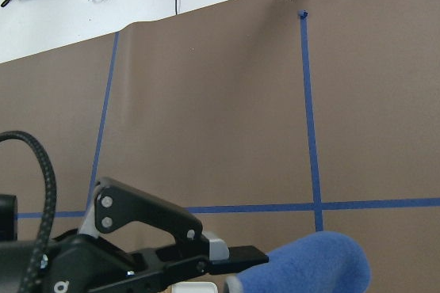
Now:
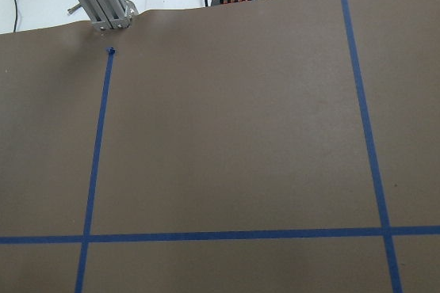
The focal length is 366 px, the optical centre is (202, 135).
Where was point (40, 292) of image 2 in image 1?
hidden
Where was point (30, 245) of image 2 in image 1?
[257, 214]
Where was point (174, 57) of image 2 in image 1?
[380, 11]
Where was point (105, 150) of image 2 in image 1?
[320, 116]
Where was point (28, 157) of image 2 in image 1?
[236, 129]
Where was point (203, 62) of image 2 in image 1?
[419, 11]
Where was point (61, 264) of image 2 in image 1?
[296, 232]
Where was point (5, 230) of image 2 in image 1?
[227, 200]
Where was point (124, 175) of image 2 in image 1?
[348, 140]
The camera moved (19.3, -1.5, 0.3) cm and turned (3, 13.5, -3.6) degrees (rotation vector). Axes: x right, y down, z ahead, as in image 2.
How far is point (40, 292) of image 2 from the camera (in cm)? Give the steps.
Match in image 1: hidden, so can't triangulate
Depth by eye ≈ 49.4 cm
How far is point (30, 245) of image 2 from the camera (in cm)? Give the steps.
Match in image 1: (257, 214)
Lens distortion: small
Without the rotation = (257, 214) rotated by (-3, -13.5, 3.6) degrees = (165, 234)
Shift in x = 165 - 30 = 135 px
Pixels from centre = 165 - 202 = -37 px
Depth = (focal length · move right - pixels from centre · move ahead) / shift = (366 · 19.3 - (-37) · 0.3) / 135 = (7063.8 - (-11.1)) / 135 = 7074.9 / 135 = 52.4 cm
